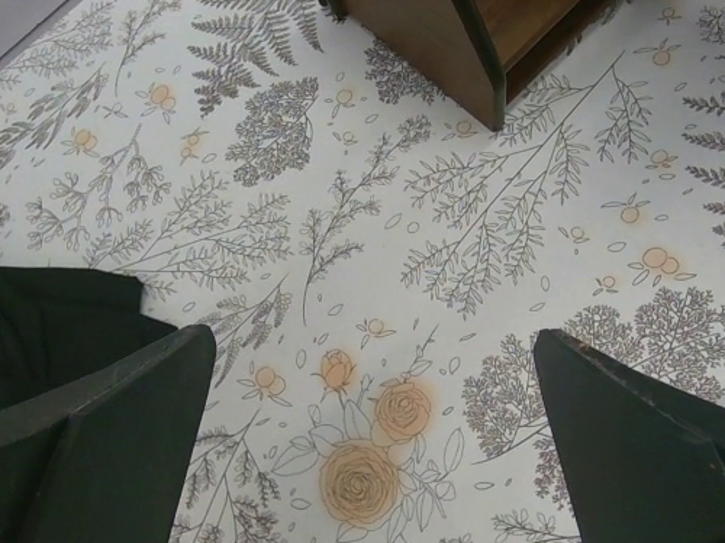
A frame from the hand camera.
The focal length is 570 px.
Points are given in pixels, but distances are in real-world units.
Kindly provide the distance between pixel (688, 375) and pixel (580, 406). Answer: They're about 17.0 centimeters apart.
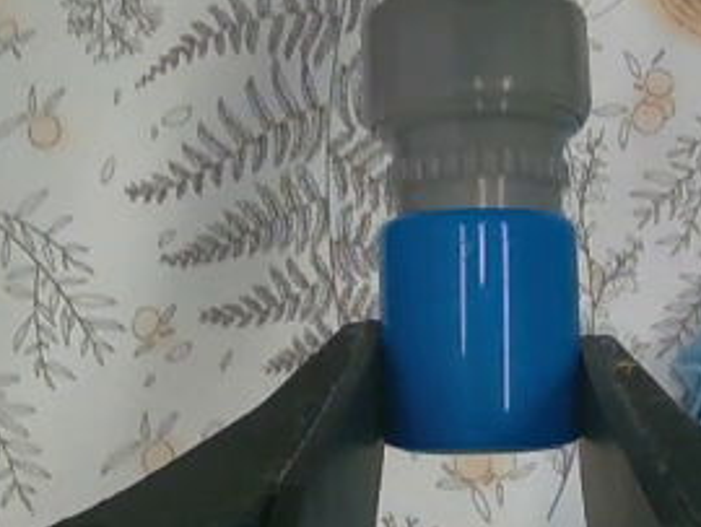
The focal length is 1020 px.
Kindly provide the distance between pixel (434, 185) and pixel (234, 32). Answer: They're about 15.5 centimeters apart.
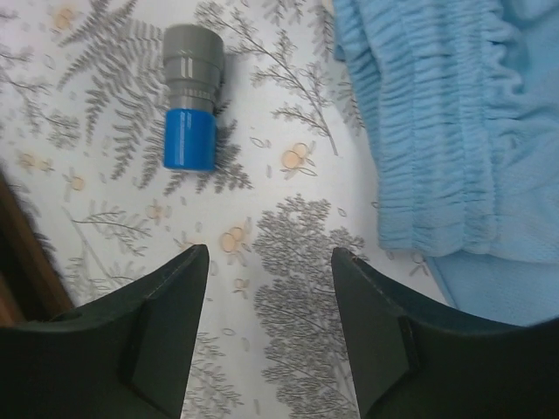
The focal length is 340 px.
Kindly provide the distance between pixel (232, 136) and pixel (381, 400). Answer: They're about 15.6 centimeters apart.
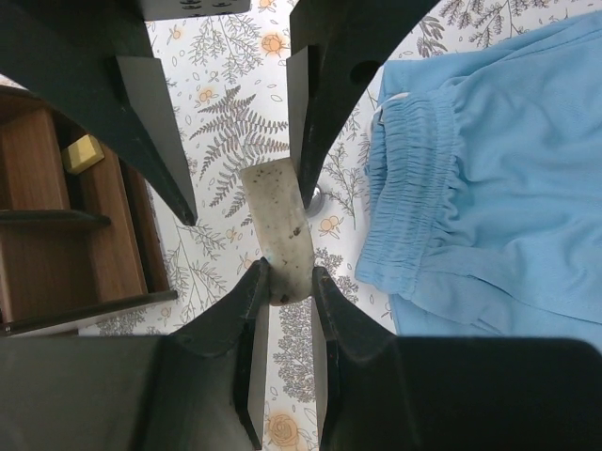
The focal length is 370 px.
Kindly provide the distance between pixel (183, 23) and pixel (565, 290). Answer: They're about 41.5 centimeters apart.
